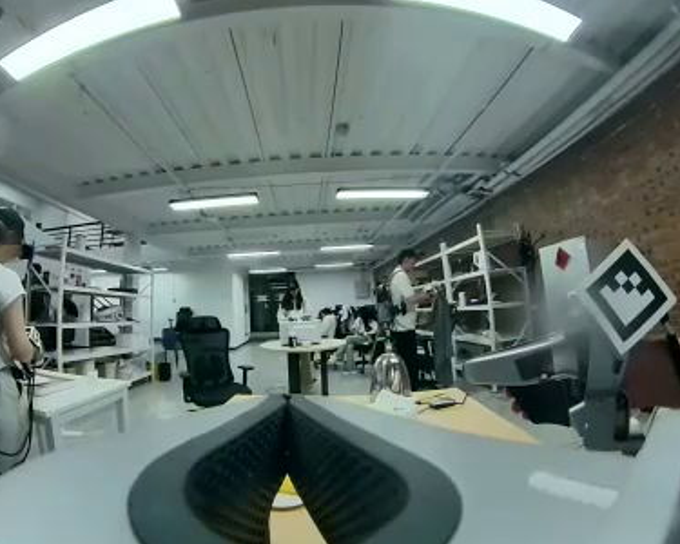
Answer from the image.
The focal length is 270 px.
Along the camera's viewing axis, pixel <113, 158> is 7.0ft out.
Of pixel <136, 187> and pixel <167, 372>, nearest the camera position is pixel <136, 187>.
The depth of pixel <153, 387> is 10.5ft.
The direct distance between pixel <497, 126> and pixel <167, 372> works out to 18.2ft.
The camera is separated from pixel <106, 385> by 3.2ft.
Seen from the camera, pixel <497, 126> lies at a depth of 8.6ft.
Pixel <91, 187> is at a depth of 8.0ft.
